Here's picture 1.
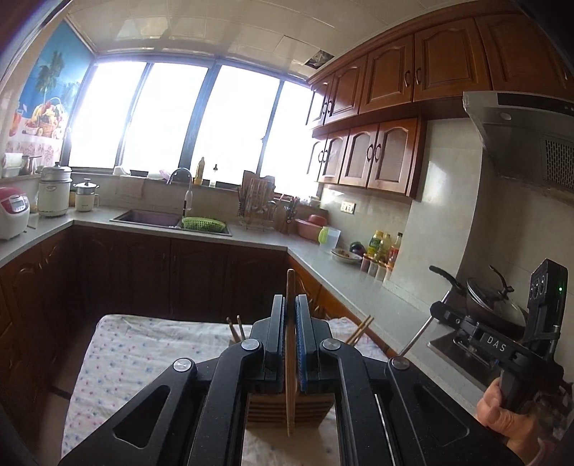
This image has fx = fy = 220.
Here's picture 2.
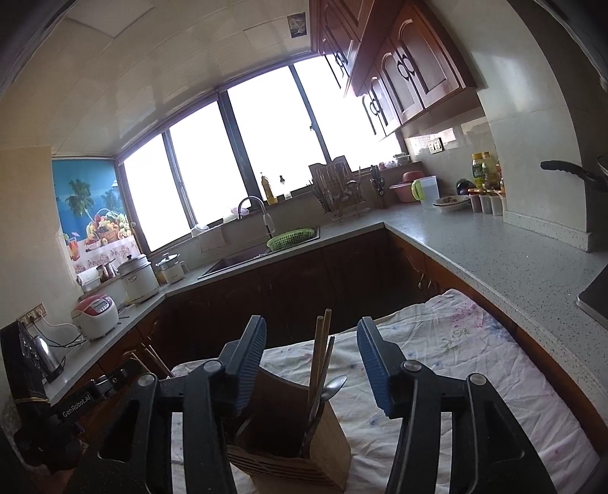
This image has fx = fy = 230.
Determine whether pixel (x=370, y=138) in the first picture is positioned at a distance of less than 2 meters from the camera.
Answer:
yes
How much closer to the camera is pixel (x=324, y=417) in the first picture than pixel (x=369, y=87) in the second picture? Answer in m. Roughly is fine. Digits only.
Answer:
0.8
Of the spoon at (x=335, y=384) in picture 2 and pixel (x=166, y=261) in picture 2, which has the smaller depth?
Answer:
spoon at (x=335, y=384) in picture 2
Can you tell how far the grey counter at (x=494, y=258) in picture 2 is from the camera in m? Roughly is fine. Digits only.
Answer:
0.4
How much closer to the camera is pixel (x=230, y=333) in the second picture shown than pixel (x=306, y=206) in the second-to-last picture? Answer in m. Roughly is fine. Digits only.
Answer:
0.9
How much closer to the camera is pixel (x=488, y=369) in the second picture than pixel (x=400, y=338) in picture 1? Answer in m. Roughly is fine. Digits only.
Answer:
0.4
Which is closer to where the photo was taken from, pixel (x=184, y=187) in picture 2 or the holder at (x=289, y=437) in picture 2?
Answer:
holder at (x=289, y=437) in picture 2
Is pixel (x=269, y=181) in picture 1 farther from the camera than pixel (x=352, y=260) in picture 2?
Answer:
yes
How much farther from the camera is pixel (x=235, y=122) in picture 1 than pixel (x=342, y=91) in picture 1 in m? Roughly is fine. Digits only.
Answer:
0.4
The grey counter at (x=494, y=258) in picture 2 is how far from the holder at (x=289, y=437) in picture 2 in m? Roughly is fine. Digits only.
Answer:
0.5
